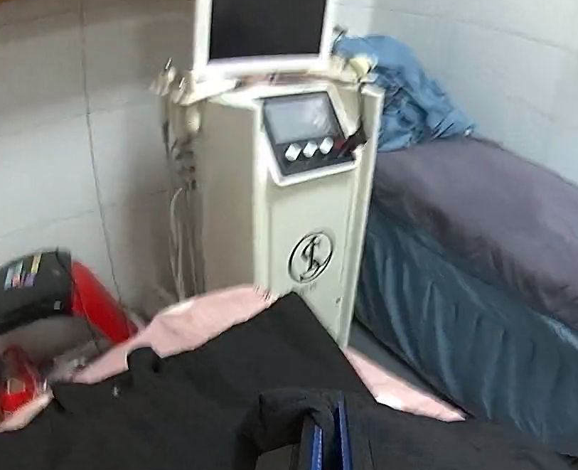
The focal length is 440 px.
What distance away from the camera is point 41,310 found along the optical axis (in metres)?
1.037

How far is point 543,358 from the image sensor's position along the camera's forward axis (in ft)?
3.127

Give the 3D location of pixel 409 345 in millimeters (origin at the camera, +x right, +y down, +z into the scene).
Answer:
(411, 376, 1421)

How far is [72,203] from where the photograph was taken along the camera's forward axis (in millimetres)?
1279

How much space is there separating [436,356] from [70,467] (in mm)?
1200

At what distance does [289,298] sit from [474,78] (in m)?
1.559

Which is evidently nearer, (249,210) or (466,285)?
(249,210)

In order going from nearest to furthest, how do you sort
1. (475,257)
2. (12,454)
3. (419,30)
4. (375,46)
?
(12,454)
(475,257)
(375,46)
(419,30)

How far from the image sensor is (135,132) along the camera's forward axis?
129.8cm

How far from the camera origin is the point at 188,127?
0.882m

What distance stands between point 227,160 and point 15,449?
647 millimetres

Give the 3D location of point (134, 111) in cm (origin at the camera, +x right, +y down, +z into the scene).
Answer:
(-48.0, -39.3, 126.4)

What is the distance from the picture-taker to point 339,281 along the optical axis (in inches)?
45.60

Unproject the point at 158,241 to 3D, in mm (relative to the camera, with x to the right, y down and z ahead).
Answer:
(-469, 14, 1519)

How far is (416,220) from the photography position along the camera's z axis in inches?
49.65

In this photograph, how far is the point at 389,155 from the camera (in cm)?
144.6

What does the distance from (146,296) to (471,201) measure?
118.4cm

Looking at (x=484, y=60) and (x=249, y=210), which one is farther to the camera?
(x=484, y=60)

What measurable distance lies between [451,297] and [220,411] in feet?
3.115

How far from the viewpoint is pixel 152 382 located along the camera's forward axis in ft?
1.554

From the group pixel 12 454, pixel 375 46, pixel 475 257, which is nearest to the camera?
pixel 12 454

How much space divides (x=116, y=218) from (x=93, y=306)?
0.346 m

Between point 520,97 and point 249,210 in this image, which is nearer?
point 249,210
